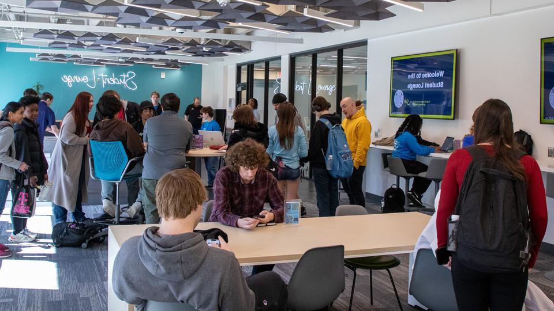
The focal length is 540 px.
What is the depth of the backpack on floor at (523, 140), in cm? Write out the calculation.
Edge pixels: (517, 130), (531, 155)
Physical size ~ 32.1 cm
Apparent size = sqrt((531 - 517)**2 + (155 - 130)**2) = 29 px
Depth = focal length * physical size / apparent size = 540 * 32.1 / 29 = 597.7 cm
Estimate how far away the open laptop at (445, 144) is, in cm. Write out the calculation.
Edge pixels: (453, 137), (442, 152)
Physical size ~ 25.6 cm
Apparent size = sqrt((453 - 442)**2 + (152 - 137)**2) = 19 px
Depth = focal length * physical size / apparent size = 540 * 25.6 / 19 = 727.6 cm
